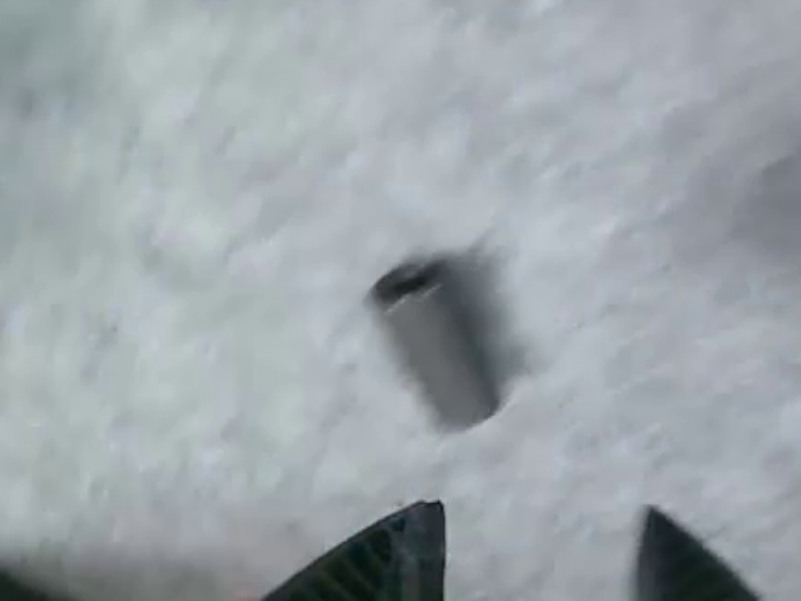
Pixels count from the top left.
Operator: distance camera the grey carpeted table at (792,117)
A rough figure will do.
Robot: about 154 millimetres
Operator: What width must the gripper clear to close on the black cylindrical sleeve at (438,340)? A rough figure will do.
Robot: about 16 millimetres
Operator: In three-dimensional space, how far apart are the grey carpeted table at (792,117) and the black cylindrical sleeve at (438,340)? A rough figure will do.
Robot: about 79 millimetres
